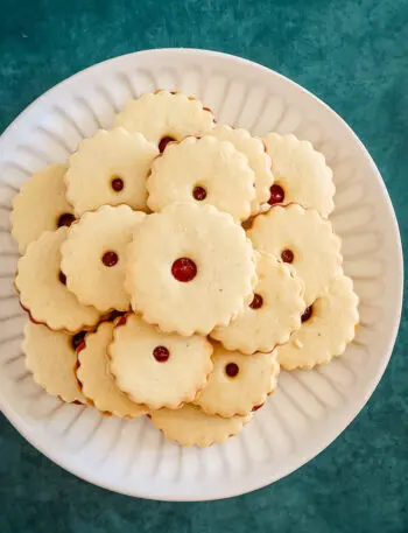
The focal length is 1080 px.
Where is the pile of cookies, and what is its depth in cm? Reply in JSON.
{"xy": [180, 269], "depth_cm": 58.4}
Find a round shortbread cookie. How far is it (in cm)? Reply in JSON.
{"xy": [190, 268], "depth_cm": 58.3}
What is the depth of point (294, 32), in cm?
71.8
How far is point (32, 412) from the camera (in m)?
0.63
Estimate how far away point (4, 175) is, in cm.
62.9
